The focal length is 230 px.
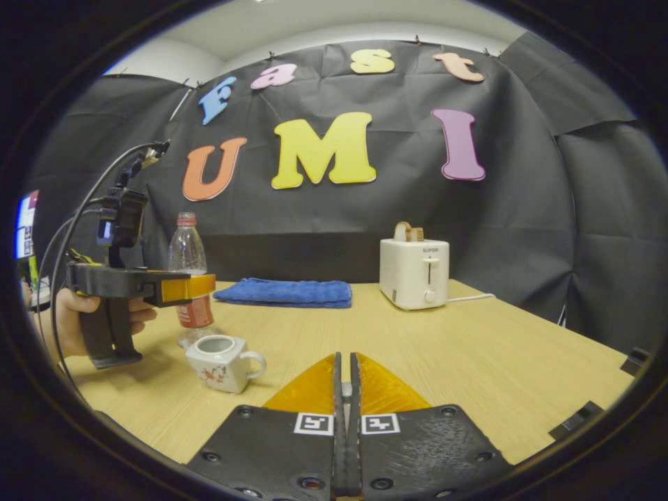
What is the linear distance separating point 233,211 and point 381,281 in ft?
1.951

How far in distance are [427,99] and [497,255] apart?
2.242ft

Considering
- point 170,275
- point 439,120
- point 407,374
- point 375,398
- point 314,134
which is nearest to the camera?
point 375,398

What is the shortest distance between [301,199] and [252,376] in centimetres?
62.6

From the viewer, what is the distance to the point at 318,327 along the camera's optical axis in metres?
0.391

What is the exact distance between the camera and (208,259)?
781 mm

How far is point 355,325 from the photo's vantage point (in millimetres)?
394

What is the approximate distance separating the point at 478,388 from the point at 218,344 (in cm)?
30.0

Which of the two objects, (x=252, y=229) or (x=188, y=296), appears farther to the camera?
(x=252, y=229)

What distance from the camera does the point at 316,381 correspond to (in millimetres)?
100

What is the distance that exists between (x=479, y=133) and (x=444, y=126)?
127 millimetres

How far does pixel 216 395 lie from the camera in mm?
170

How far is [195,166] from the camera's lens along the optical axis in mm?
808

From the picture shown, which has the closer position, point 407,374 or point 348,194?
point 407,374

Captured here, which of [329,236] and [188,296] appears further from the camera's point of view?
[329,236]

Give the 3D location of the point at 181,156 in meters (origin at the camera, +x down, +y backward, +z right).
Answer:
(-0.536, -0.829, -0.770)

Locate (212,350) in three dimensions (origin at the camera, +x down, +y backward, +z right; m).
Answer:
(0.127, -0.204, -0.141)

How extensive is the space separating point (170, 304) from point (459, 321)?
0.465 metres

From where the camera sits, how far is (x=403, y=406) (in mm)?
71

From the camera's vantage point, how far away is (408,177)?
2.055 feet

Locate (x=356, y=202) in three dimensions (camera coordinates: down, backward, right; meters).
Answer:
(-0.172, -0.679, 0.069)

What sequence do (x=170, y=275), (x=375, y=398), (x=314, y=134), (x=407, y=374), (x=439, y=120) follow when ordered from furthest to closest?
1. (x=314, y=134)
2. (x=439, y=120)
3. (x=407, y=374)
4. (x=170, y=275)
5. (x=375, y=398)

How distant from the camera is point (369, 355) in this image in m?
0.278
